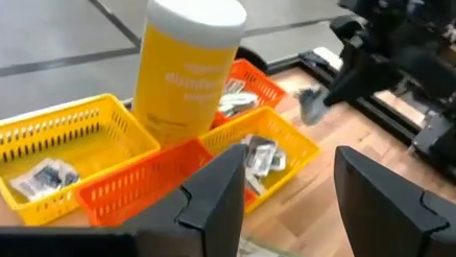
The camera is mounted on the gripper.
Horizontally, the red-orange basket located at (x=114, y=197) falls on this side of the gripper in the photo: left
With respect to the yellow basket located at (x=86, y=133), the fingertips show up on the right side of the frame.
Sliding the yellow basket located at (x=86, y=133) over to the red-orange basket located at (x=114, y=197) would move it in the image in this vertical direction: down.
